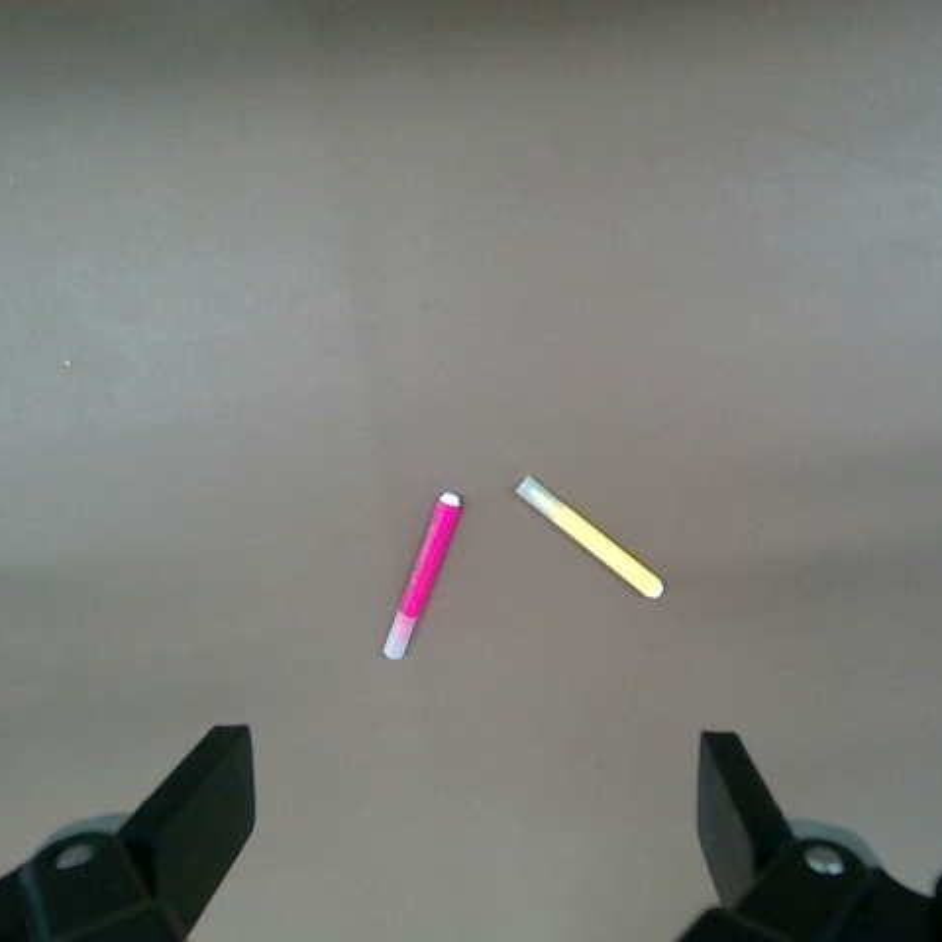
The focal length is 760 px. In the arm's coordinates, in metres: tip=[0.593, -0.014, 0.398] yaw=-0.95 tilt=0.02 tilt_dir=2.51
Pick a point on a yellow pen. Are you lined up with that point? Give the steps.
Yellow pen: pixel (548, 505)
Spot straight below the gripper: (525, 487)
Error right in the picture ≈ 0.017 m
Error up in the picture ≈ -0.013 m
Picture right, in the arm's axes = (cos(yaw), sin(yaw)) = (cos(-0.95), sin(-0.95)) = (0.582, -0.813)
Picture up, in the arm's axes = (-sin(yaw), cos(yaw)) = (0.813, 0.582)
Move = error right × picture right + error up × picture up = 0.017 × (0.582, -0.813) + (-0.013) × (0.813, 0.582) = (-0.001, -0.021) m
Target = tip + move = (0.593, -0.014) + (-0.001, -0.021) = (0.592, -0.035) m
Length of the move = √((-0.001)² + (-0.021)²) = 0.021 m
Lined up (within 0.02 m)? 0.021 ≥ 0.02, so no
